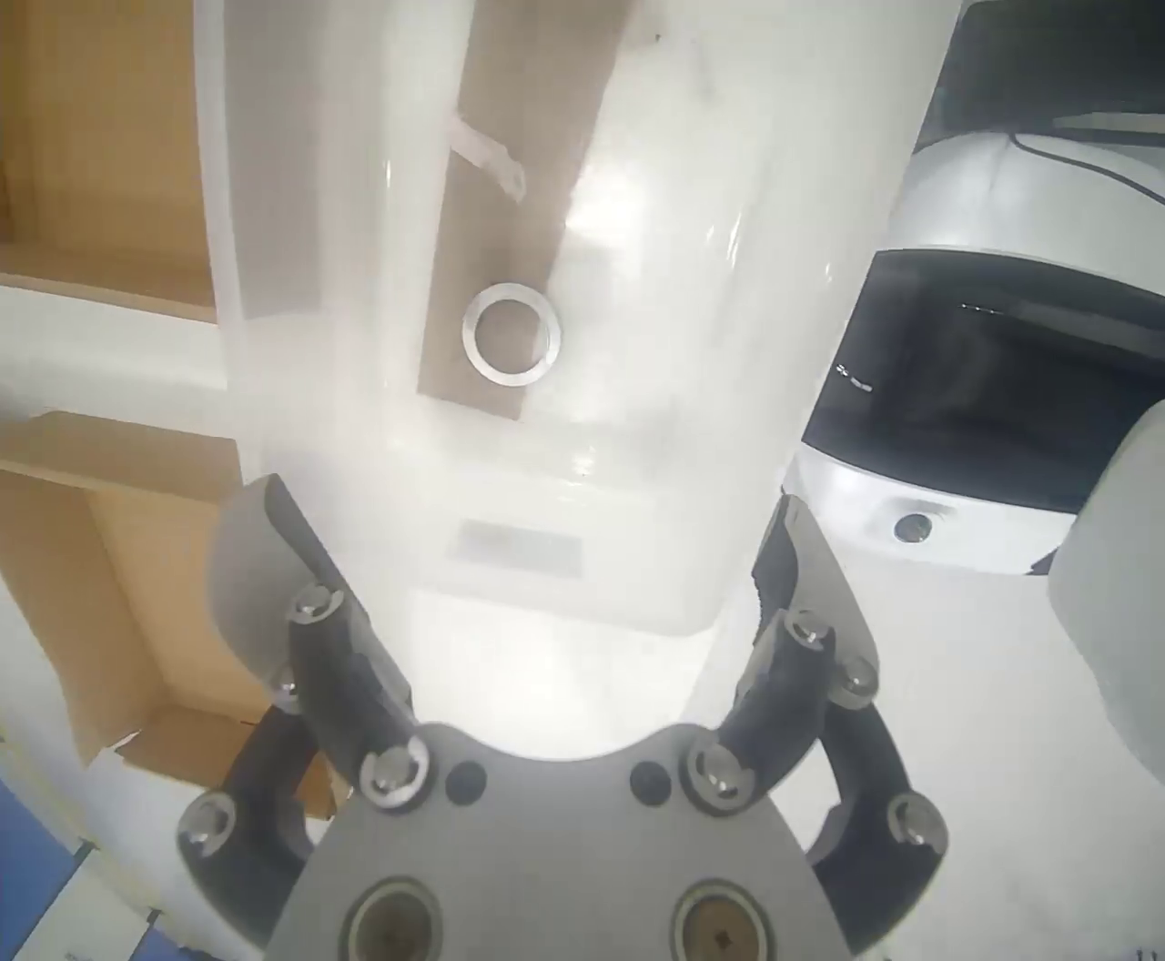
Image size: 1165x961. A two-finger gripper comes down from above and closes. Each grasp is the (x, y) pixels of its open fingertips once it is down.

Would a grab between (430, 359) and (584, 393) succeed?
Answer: No

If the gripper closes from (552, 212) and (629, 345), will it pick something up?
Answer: No

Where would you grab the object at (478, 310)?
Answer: [[472, 272], [550, 393]]

